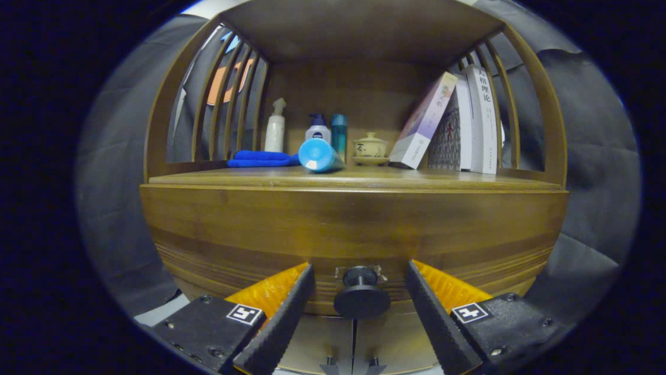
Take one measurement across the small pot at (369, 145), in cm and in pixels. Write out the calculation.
Physical span ≈ 7.1 cm
Edges: (353, 144), (386, 144)
Span in the image = 386 - 353 = 33 px
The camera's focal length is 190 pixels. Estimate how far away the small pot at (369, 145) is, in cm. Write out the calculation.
Depth = focal length × physical span / span in the image = 190 × 7.1 / 33 = 40.9 cm
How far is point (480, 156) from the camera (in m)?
0.30
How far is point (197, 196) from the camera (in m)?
0.12
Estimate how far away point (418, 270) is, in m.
0.13
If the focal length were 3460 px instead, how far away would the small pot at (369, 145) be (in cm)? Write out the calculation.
Depth = focal length × physical span / span in the image = 3460 × 7.1 / 33 = 744.4 cm
